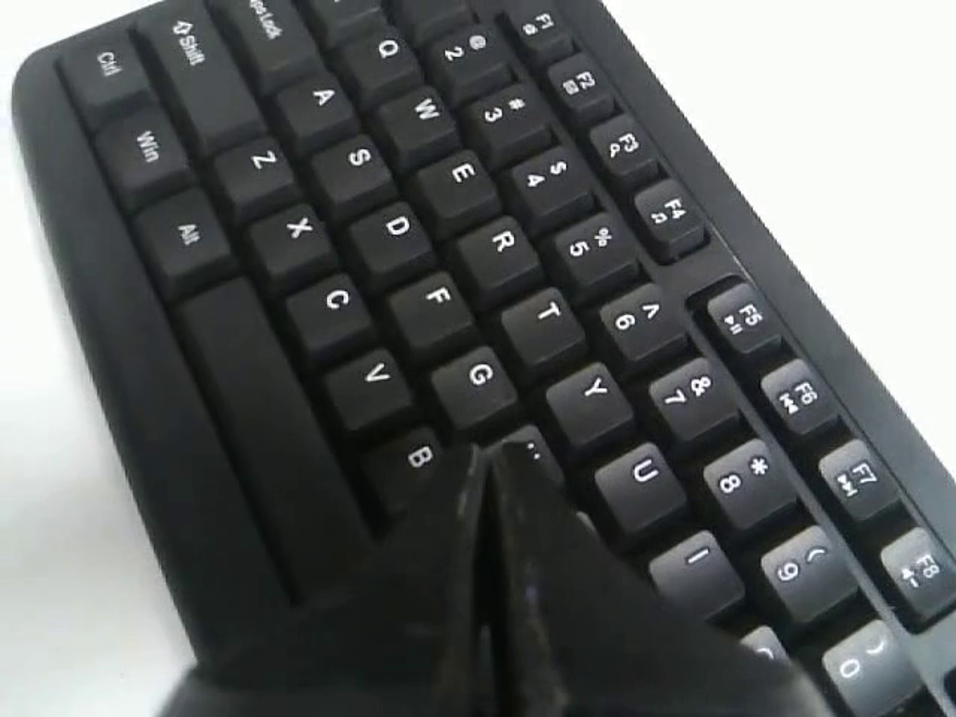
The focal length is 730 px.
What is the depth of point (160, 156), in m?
0.164
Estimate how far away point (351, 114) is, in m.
0.168
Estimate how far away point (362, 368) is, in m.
0.149
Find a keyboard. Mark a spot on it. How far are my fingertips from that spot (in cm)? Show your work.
Where the fingertips would meet: at (486, 536), depth ≈ 12.0 cm
Keyboard: at (363, 235), depth ≈ 15.8 cm
Ahead = object depth - fingertip depth = 15.8 - 12.0 = 3.8 cm
Right of the fingertips ≈ -2.6 cm
Down from the fingertips ≈ -5.4 cm
Straight-line distance = sqrt(ahead^2 + right^2 + down^2) = sqrt(3.8^2 + (-2.6)^2 + (-5.4)^2) = 7.1 cm
